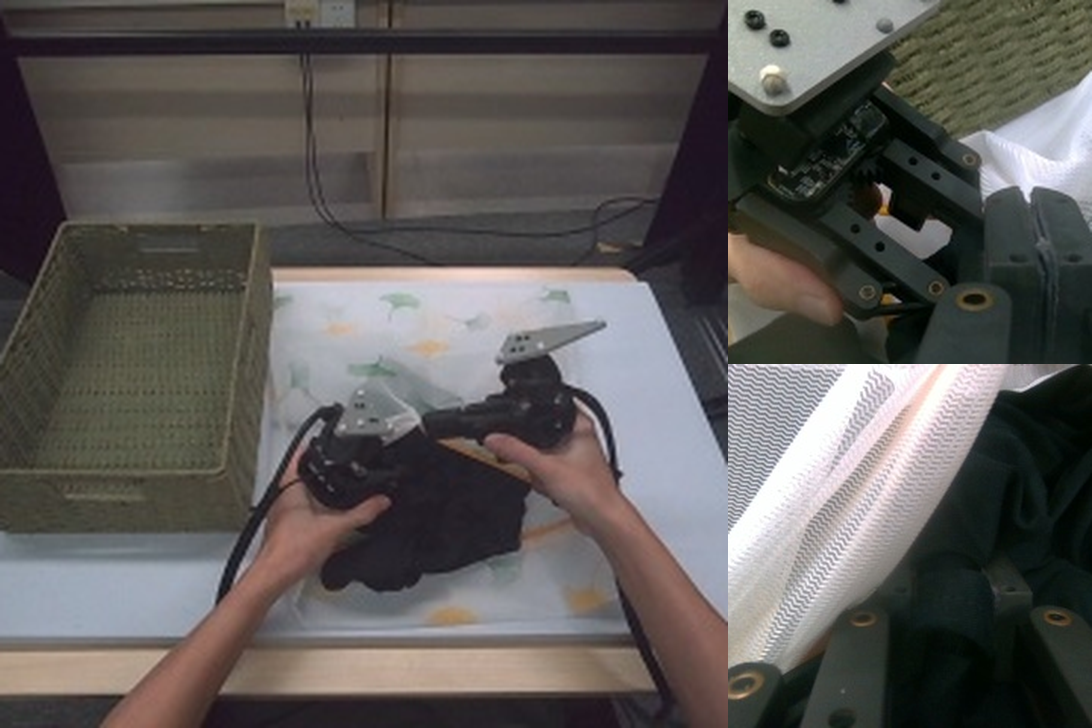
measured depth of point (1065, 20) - 28.6cm
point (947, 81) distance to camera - 29.0cm
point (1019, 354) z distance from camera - 7.6cm
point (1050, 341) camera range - 7.6cm
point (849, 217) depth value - 16.0cm
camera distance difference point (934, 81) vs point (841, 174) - 12.8cm
